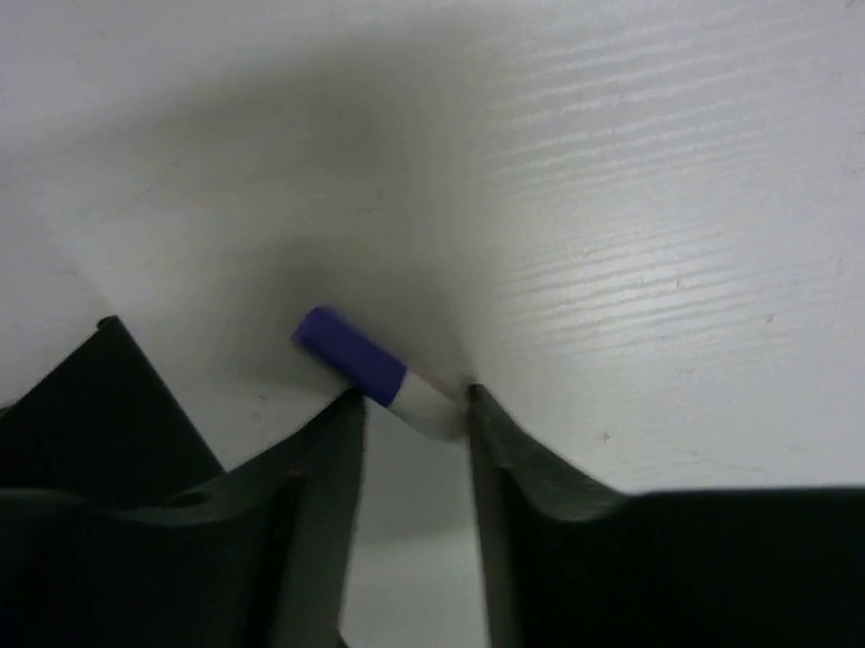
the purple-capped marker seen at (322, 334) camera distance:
0.14 meters
